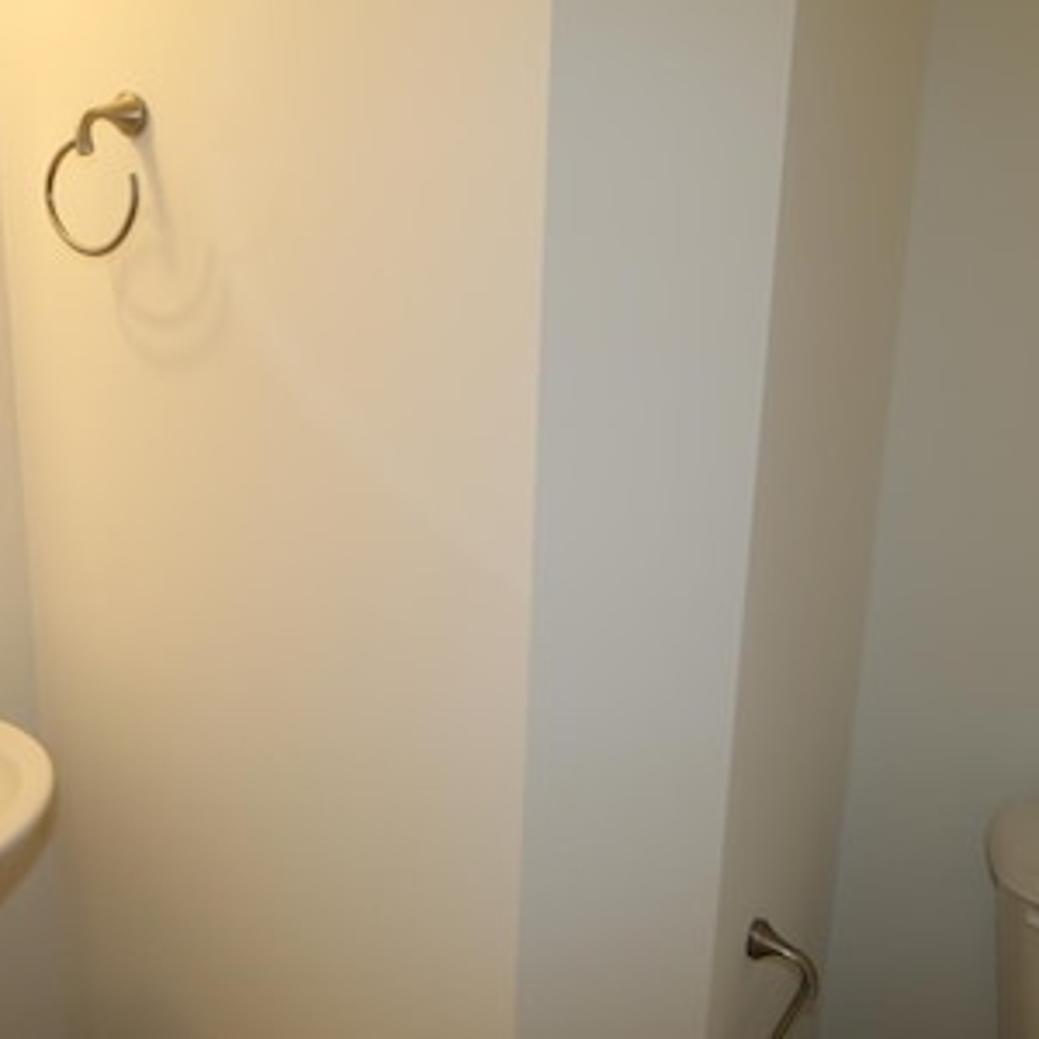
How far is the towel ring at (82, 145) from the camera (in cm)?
121.2
